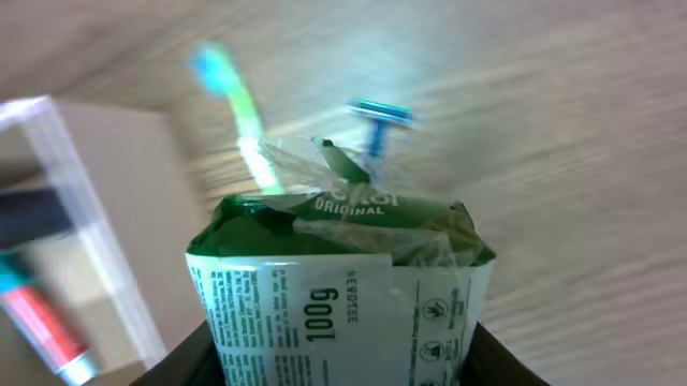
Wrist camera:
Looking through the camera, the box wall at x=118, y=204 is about 19.7cm away.
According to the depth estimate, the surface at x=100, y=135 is 19.9cm from the camera.
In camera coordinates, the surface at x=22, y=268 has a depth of 29.1cm.
